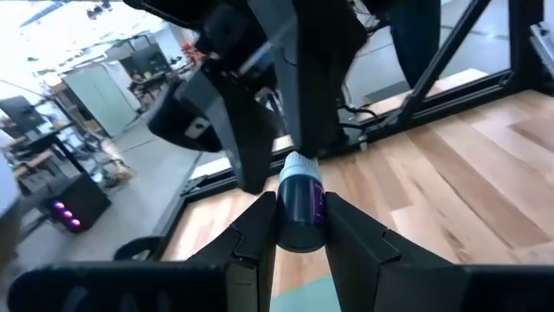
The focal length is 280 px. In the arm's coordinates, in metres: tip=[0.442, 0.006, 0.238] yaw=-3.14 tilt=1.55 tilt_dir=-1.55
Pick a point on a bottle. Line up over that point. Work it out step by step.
Bottle: pixel (300, 193)
Spot straight below the gripper: (304, 207)
Error right in the picture ≈ 0.002 m
Error up in the picture ≈ -0.006 m, after correcting for the viewing angle (in raw pixels, the point is above the landing spot)
Picture right, in the arm's axes = (cos(yaw), sin(yaw)) = (cos(-3.14), sin(-3.14)) = (-1.000, -0.002)
Picture up, in the arm's axes = (-sin(yaw), cos(yaw)) = (0.002, -1.000)
Move = error right * picture right + error up * picture up = 0.002 * (-1.000, -0.002) + (-0.006) * (0.002, -1.000) = (-0.002, 0.006) m
New position = tip + move = (0.442, 0.006) + (-0.002, 0.006) = (0.440, 0.012) m
Length of the move = sqrt((-0.002)^2 + 0.006^2) = 0.006 m
Lined up to begin with (within 0.02 m)? 0.006 < 0.02, so yes
